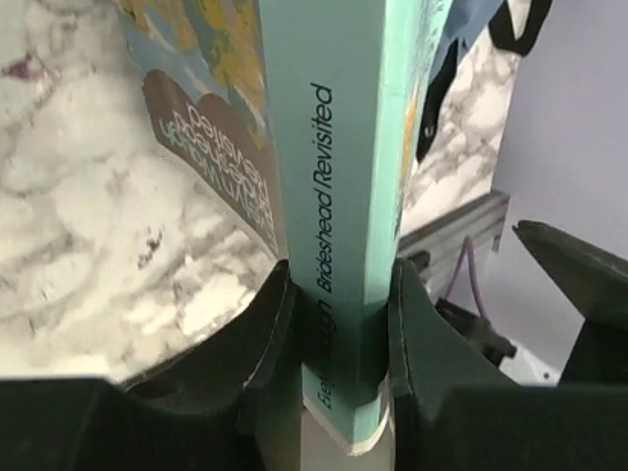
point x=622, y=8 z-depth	0.64 m
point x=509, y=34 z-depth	0.62 m
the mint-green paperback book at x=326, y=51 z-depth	0.08 m
